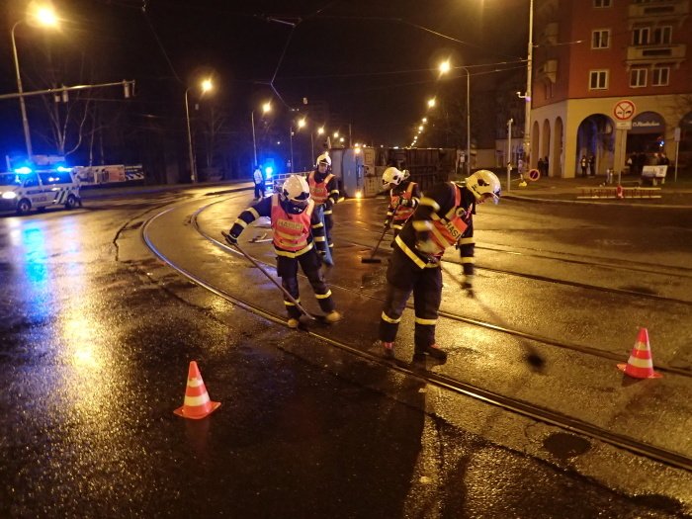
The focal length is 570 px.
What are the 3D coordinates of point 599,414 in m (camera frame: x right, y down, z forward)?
(1.95, 1.19, 4.36)

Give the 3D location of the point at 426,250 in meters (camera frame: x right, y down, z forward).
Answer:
(0.70, -0.08, 4.91)

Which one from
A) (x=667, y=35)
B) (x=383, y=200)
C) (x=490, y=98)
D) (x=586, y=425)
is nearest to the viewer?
(x=586, y=425)

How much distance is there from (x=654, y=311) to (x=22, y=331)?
7.77m

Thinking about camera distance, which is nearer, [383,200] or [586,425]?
[586,425]

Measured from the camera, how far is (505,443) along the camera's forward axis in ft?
12.9

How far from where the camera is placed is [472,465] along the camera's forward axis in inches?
145

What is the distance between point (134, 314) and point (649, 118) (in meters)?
39.3

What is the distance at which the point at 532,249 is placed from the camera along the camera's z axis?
11.6m

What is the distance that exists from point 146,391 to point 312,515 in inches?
94.2

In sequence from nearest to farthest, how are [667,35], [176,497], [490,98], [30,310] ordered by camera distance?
[176,497] < [30,310] < [667,35] < [490,98]

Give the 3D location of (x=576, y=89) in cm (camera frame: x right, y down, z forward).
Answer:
(1524, -1123, 3738)

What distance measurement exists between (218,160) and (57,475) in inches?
2474

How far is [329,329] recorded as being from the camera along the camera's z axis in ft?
21.6

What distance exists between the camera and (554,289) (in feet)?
27.0

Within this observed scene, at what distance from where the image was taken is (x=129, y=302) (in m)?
8.12

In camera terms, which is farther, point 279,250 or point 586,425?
point 279,250

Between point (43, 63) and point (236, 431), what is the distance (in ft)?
139

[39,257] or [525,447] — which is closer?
[525,447]

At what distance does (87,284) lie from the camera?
9336 mm

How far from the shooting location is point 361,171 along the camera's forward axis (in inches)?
1044

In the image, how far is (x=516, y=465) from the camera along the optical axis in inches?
145

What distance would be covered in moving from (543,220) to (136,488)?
584 inches
